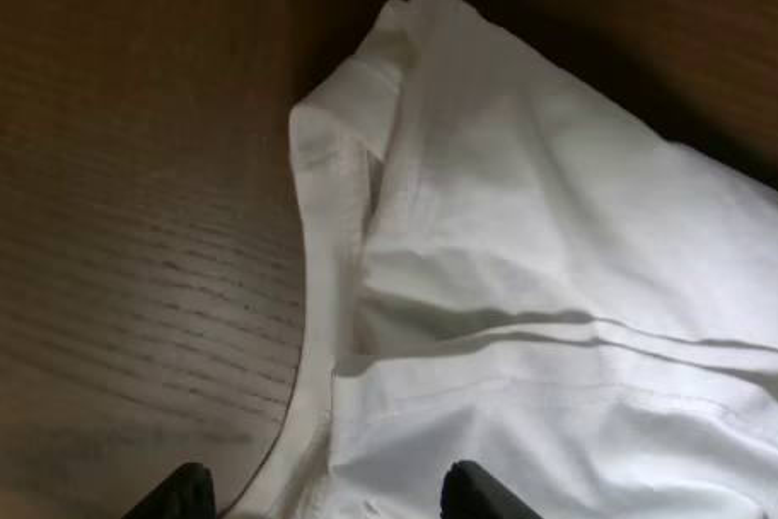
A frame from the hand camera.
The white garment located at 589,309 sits 116 mm from the gripper's fingertips.
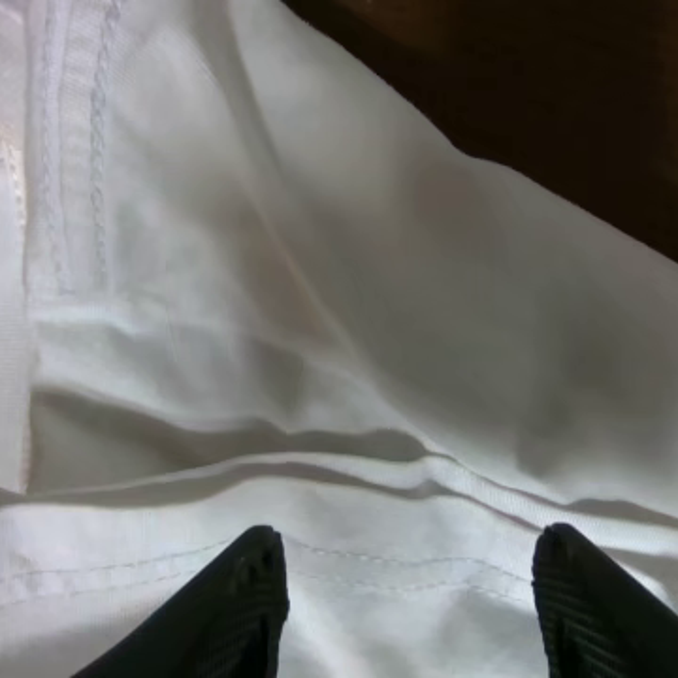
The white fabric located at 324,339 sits 46 mm from the gripper's fingertips.
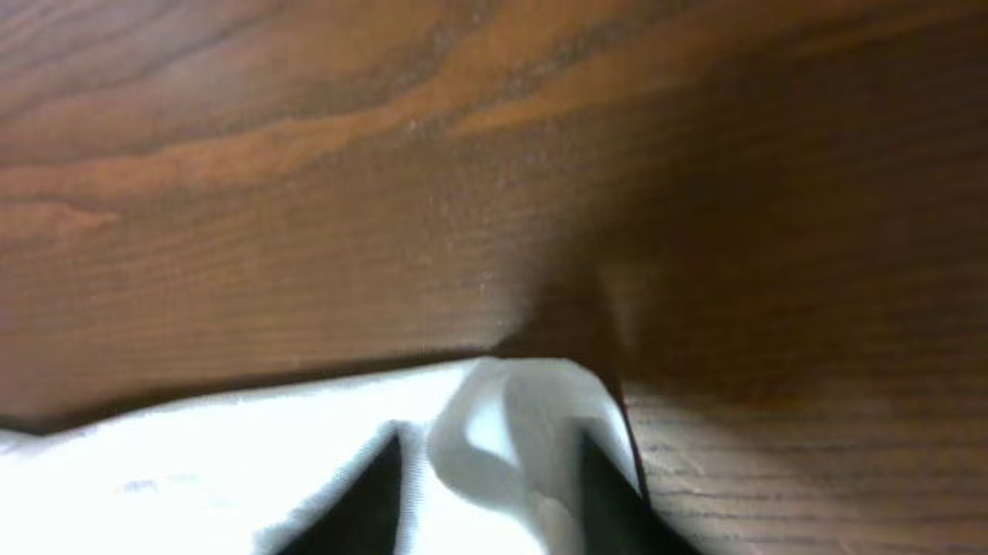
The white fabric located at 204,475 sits 136 mm from the gripper's fingertips.
